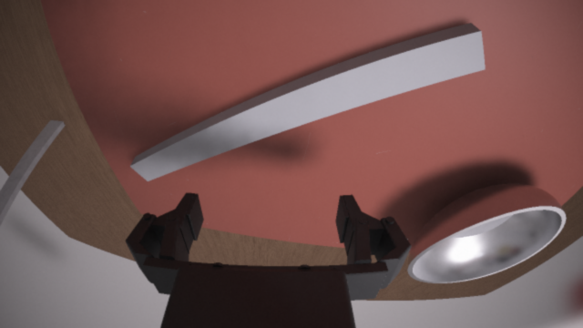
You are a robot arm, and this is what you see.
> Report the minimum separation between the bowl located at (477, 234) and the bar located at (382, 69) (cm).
10.0
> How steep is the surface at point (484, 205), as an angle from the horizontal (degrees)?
72
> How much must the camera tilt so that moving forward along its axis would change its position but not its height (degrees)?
41
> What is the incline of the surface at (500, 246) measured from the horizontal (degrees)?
51
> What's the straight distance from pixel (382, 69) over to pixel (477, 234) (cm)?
25.7
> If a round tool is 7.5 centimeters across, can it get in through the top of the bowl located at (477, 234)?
yes
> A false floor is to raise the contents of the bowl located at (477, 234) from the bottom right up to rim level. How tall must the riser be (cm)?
4.5
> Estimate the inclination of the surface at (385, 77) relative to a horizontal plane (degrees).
0
